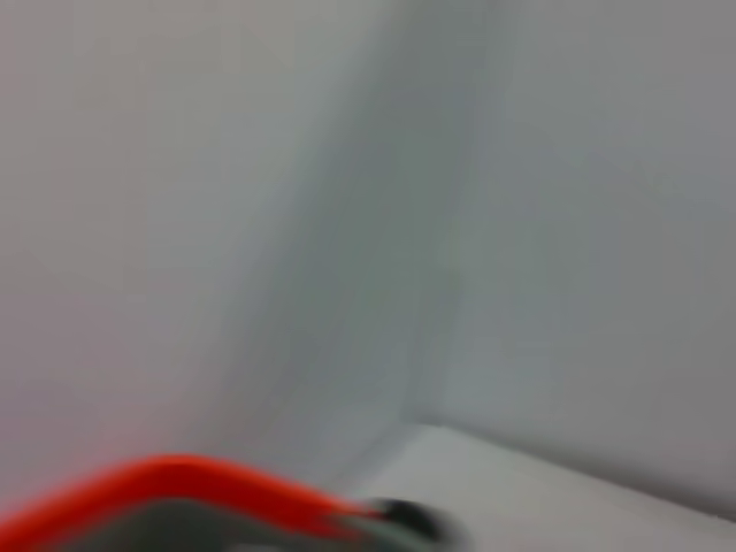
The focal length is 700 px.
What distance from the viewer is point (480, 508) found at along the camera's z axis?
2.346 feet

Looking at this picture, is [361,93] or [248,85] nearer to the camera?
[248,85]

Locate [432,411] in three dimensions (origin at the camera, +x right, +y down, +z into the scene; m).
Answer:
(0.091, 0.163, 0.874)

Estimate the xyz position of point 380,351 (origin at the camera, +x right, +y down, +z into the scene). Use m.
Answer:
(0.023, 0.080, 0.788)

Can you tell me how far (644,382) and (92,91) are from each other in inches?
25.44

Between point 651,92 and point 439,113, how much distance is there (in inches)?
8.29

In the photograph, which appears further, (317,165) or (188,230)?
(317,165)

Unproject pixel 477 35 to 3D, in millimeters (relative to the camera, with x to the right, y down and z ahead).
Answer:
(126, -263, 754)

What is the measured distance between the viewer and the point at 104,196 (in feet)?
1.23

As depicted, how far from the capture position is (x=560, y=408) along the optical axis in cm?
81.5

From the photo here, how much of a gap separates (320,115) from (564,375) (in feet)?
1.44

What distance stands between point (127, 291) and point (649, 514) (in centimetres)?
59.9

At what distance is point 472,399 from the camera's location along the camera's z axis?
2.793 feet

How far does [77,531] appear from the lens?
40.4cm

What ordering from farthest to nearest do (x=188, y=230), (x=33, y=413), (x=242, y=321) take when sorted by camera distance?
(x=242, y=321) → (x=188, y=230) → (x=33, y=413)

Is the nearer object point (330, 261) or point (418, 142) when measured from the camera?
point (330, 261)

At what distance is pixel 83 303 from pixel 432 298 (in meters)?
0.51

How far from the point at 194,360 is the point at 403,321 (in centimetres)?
37.5

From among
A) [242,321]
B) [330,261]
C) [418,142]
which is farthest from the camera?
[418,142]

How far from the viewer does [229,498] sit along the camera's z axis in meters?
0.40

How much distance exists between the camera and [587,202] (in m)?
0.75

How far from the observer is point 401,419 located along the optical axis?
87.7cm

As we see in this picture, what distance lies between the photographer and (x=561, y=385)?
0.81 meters
